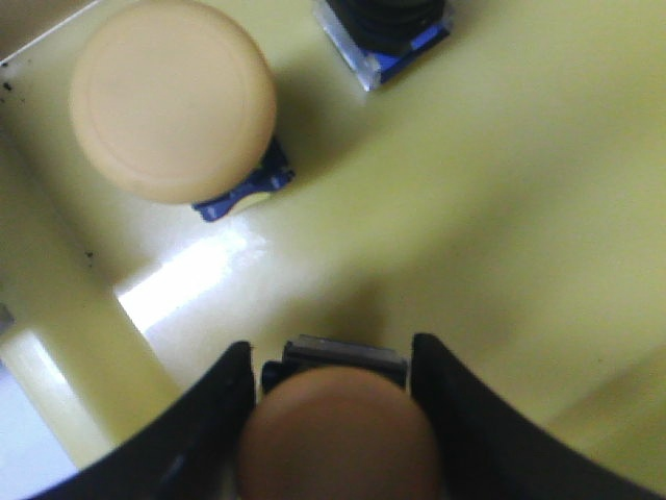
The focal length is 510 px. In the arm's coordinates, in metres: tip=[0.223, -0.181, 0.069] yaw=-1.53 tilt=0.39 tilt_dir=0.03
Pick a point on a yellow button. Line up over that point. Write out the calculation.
Yellow button: pixel (172, 103)
Where the gripper would land: (343, 378)
Gap right in the image: about -0.031 m
Gap up in the image: about 0.058 m
Image right, in the arm's axes = (cos(yaw), sin(yaw)) = (cos(-1.53), sin(-1.53)) = (0.041, -0.999)
Image up, in the arm's axes = (-sin(yaw), cos(yaw)) = (0.999, 0.041)
Move = gap right * image right + gap up * image up = -0.031 * (0.041, -0.999) + 0.058 * (0.999, 0.041) = (0.057, 0.033) m
Goal = tip + move = (0.223, -0.181) + (0.057, 0.033) = (0.280, -0.148) m
Distance to move = sqrt(0.057^2 + 0.033^2) = 0.066 m
Lined up before moving (within 0.02 m)? 0.066 >= 0.02, so no
